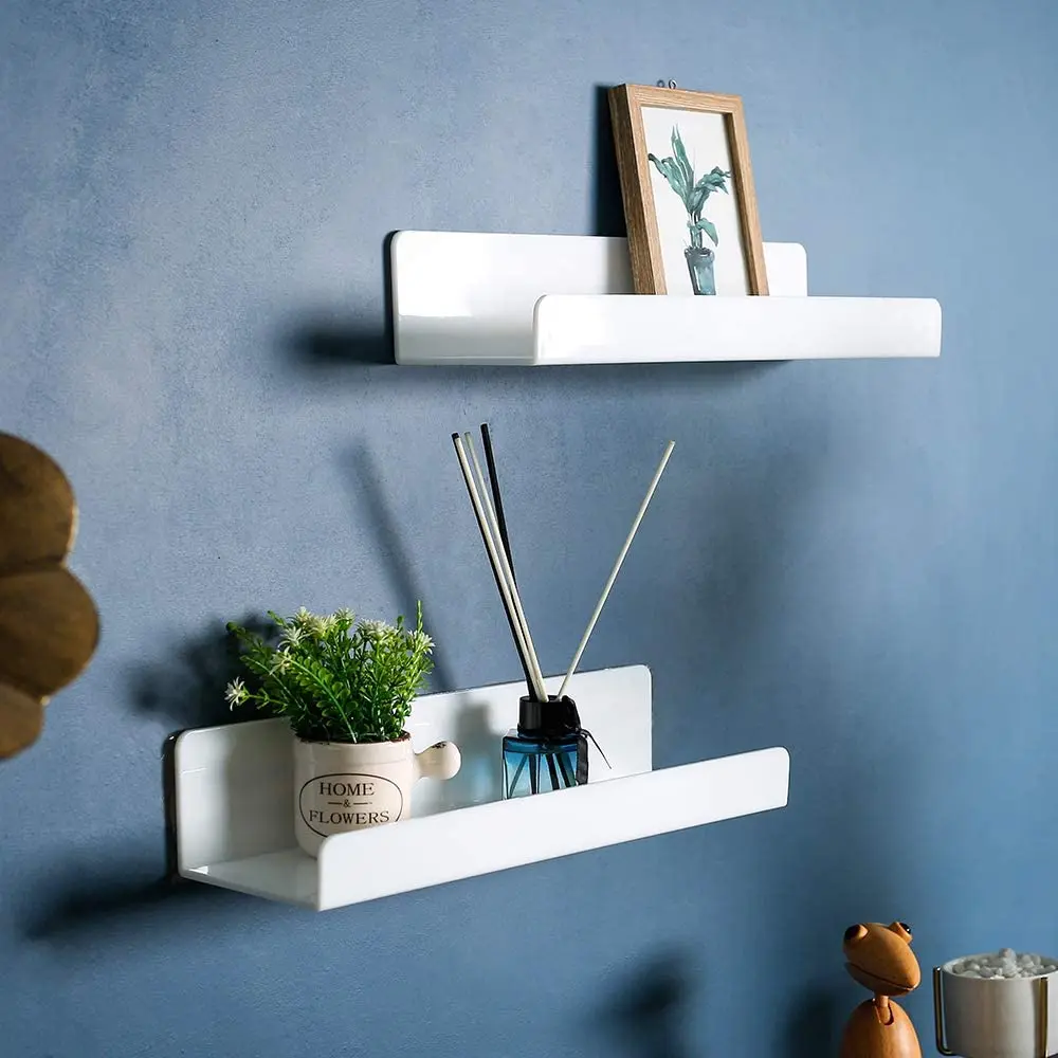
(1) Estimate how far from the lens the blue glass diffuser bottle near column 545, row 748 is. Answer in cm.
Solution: ~150 cm
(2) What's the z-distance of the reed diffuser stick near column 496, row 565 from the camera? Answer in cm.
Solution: ~150 cm
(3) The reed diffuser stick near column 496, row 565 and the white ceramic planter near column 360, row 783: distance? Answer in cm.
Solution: ~19 cm
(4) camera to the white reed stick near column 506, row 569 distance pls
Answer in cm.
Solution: ~151 cm
